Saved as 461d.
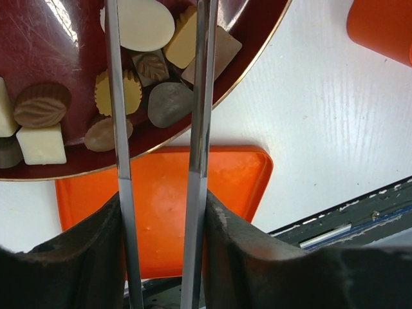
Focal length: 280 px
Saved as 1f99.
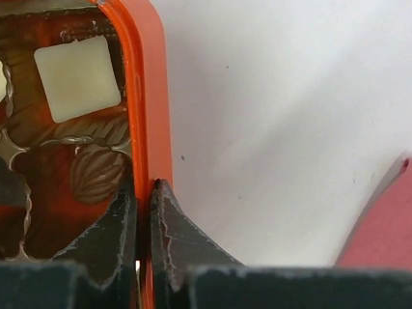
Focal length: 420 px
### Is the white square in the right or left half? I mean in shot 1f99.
Left.

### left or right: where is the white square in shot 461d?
Left.

